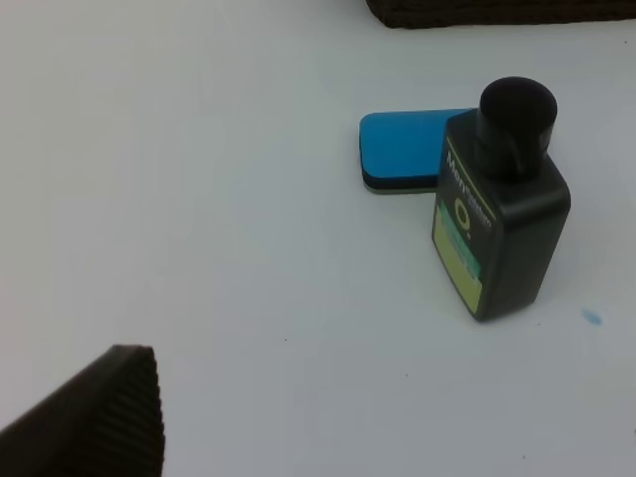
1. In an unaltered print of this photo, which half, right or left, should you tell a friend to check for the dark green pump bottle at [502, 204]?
right
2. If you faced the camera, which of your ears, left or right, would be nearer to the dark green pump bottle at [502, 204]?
left
